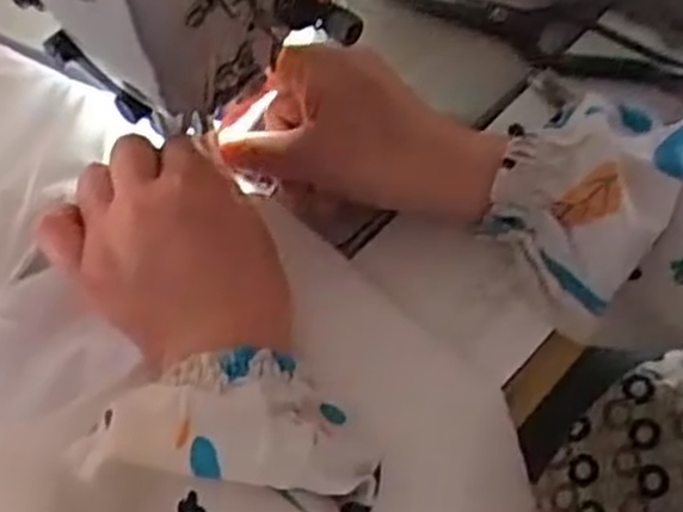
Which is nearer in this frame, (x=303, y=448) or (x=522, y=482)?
(x=303, y=448)

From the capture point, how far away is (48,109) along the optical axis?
19.17 inches

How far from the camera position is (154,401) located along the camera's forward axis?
359 mm

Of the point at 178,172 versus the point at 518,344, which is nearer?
the point at 178,172

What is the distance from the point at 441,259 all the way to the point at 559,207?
65 millimetres

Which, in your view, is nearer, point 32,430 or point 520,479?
point 32,430

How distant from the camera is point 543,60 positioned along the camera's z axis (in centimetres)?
50.7

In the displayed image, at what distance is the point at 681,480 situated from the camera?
56.5 centimetres

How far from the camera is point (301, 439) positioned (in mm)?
360

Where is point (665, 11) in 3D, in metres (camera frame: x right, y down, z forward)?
(0.182, -0.137, 0.526)

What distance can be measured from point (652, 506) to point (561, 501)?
0.179 feet

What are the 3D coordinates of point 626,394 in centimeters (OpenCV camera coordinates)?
(18.0, 8.8, 58.5)

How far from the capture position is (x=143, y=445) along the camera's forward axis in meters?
0.35

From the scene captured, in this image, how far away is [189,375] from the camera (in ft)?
1.23

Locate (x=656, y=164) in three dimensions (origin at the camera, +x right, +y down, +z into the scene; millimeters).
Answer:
(139, -40, 410)

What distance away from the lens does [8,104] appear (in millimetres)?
489

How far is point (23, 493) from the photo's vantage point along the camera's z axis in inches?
14.25

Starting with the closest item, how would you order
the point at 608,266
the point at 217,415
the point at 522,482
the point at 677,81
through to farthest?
the point at 217,415
the point at 608,266
the point at 522,482
the point at 677,81

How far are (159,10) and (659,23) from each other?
0.31 metres

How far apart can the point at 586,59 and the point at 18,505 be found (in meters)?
0.37

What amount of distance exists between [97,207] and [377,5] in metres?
0.21

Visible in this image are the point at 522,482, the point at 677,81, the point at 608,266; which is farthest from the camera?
the point at 677,81
